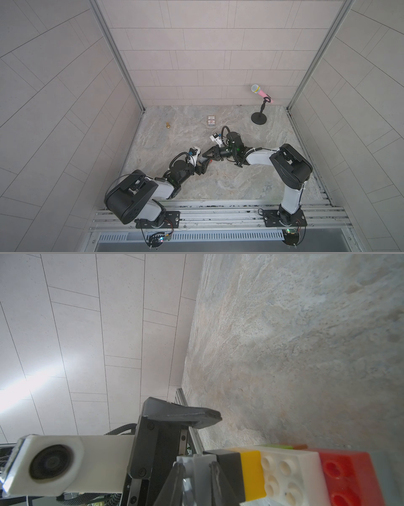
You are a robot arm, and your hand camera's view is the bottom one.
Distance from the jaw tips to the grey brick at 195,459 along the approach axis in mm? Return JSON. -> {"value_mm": 10}
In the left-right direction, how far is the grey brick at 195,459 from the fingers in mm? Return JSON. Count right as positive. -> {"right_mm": -1}
